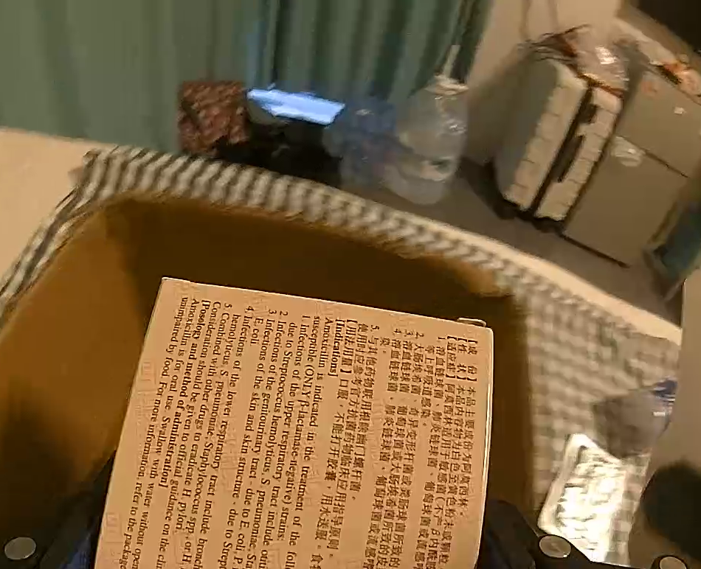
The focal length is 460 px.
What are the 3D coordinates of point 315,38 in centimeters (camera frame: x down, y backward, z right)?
(-108.8, -179.1, -11.7)

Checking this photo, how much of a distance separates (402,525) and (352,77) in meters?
2.06

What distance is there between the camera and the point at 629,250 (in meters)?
1.67

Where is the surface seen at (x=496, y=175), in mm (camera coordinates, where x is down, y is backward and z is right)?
(-464, -1803, 615)

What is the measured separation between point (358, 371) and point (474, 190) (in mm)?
1822

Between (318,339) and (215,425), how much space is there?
25mm

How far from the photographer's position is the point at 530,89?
153.0cm

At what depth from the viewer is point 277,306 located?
87 mm

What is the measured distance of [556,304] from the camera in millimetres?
423

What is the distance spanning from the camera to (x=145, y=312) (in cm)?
27.4

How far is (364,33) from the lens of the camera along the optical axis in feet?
5.70

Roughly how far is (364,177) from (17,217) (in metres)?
1.32

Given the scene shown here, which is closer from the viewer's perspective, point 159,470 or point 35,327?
point 159,470

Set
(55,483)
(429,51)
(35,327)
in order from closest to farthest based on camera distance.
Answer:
(35,327) → (55,483) → (429,51)

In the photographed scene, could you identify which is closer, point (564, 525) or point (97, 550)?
point (97, 550)

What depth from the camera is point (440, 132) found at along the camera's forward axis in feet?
4.59

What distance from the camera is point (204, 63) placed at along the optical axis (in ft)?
4.91

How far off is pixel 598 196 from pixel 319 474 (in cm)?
178.9

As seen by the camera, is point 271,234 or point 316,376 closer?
point 316,376

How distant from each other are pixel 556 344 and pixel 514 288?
0.221 ft

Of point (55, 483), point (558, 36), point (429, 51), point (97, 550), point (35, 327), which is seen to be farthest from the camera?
point (429, 51)

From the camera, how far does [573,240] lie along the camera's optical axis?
1.73 metres

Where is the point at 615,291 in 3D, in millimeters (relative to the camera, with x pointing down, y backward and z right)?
(-3, -1599, 1063)
